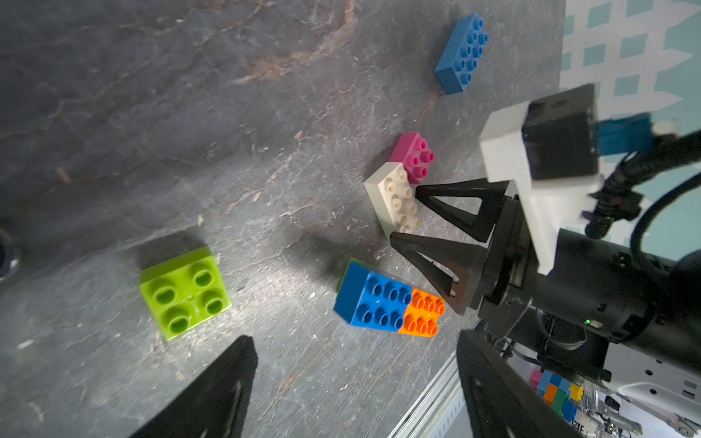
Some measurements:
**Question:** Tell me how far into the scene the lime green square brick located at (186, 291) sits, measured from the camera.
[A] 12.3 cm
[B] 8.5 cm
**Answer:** [A]

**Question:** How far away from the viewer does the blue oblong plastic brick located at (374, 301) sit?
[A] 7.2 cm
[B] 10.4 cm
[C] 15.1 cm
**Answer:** [C]

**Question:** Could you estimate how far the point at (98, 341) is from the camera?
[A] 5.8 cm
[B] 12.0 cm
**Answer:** [B]

